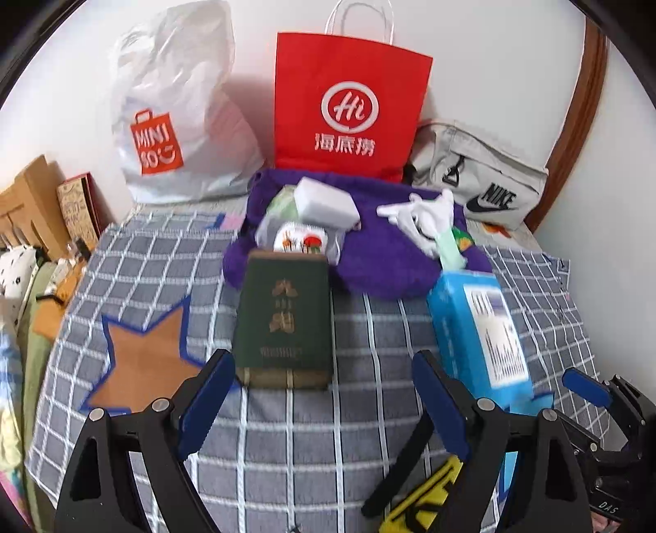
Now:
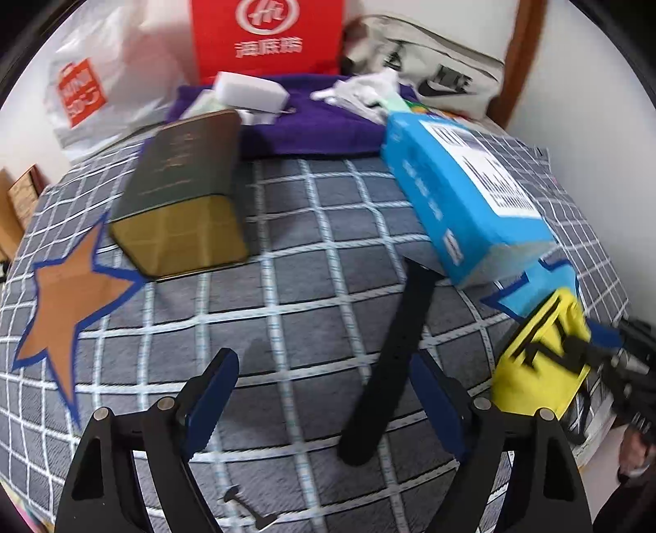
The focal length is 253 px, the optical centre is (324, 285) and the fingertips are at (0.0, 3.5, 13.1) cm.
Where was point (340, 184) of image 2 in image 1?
[392, 331]
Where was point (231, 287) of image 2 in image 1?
[309, 407]
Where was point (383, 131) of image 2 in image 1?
[434, 283]
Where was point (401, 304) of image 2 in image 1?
[414, 431]
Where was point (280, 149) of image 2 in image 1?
[351, 288]
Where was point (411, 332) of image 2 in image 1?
[416, 449]
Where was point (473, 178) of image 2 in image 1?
[486, 354]
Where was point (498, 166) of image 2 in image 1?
[511, 330]
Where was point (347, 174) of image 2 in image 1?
[399, 318]
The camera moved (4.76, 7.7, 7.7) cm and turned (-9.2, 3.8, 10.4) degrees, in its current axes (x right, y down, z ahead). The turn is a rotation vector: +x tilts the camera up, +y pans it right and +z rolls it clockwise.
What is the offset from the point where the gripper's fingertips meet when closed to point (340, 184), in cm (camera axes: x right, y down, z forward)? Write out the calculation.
In image 1: (392, 331)
Lens distortion: small
Without the rotation = (392, 331) rotated by (9.2, -3.8, -10.4) degrees = (377, 279)
Disparity in y = 279 - 184 = 95 px
Pixels from centre = 279 - 285 = -6 px
Depth = (focal length * move down - pixels from centre * move ahead) / disparity = (253 * 7.7 - (-6) * 7.7) / 95 = (1948.1 - (-46.2)) / 95 = 1994.3 / 95 = 21.0 cm
Right of the camera ~ 1.5 cm
Down from the camera ~ -8.9 cm
From the fingertips = (right, down, depth) - fingertips = (1.5, -8.9, 21.0) - (0.0, 3.5, 13.1) = (1.5, -12.4, 7.9) cm
Between the fingers? no
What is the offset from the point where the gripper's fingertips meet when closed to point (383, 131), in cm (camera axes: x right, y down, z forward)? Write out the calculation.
In image 1: (434, 283)
Lens distortion: too large to triangulate
Depth ~ 20.5 cm
Right of the camera ~ 5.7 cm
Down from the camera ~ -14.7 cm
From the fingertips = (right, down, depth) - fingertips = (5.7, -14.7, 20.5) - (0.0, 3.5, 13.1) = (5.7, -18.2, 7.4) cm
Between the fingers? no
